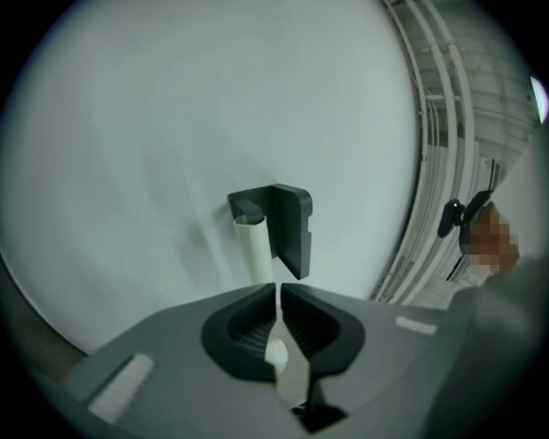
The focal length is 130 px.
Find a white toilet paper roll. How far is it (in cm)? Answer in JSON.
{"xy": [252, 237], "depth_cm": 14.9}
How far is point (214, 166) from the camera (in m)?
0.179
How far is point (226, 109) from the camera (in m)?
0.158
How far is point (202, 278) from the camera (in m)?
0.218
